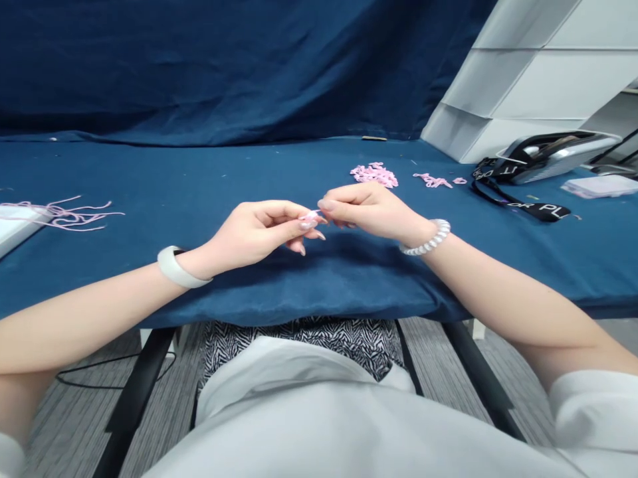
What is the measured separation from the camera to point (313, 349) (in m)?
0.329

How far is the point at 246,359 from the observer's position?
34.0cm

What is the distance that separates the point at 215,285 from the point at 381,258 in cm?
21.6

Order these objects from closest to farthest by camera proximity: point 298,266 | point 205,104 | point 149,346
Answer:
point 298,266
point 149,346
point 205,104

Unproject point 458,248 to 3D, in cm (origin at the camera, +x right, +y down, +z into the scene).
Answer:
(14.0, 1.3, 22.3)

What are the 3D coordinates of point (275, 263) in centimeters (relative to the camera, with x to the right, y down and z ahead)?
(-5.8, 4.3, 27.0)

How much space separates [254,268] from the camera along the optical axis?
261 mm

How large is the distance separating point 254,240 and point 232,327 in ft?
1.093

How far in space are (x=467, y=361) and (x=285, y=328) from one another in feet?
0.986

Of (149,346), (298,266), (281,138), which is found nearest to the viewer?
(298,266)

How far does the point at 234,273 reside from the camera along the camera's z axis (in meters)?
0.252

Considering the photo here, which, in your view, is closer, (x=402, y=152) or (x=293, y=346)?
(x=293, y=346)

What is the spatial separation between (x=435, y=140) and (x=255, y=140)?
0.536 meters

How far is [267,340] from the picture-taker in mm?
364

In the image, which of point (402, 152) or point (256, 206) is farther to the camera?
point (402, 152)

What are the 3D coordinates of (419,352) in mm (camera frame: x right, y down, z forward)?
(399, 606, 876)

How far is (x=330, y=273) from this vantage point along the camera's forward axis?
0.870 ft

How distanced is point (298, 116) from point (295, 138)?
0.100 m

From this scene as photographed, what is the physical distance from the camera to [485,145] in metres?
0.526

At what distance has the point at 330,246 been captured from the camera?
303 mm

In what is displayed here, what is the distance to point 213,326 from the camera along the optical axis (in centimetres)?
41.2

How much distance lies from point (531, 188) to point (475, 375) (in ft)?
1.657

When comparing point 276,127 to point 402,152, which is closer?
point 276,127
